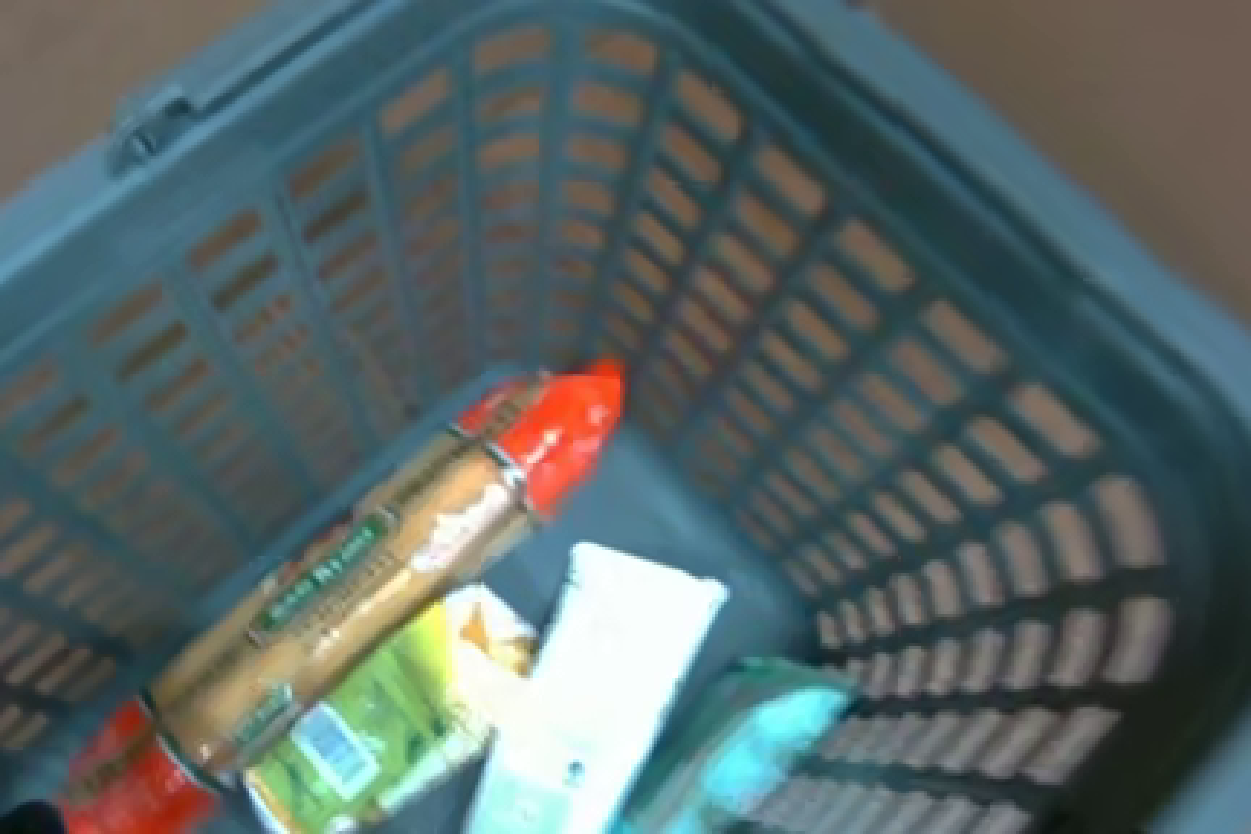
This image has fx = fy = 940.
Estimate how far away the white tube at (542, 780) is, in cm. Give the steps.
True size ≈ 5.9 cm
Edge pixels: (490, 755), (614, 816)
Apparent size = sqrt((614 - 490)^2 + (816 - 755)^2) = 138 px
Depth = focal length * true size / apparent size = 940 * 5.9 / 138 = 40.2 cm
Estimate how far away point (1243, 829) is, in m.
0.198
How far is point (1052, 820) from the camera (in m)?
0.232
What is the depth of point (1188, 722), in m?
0.221
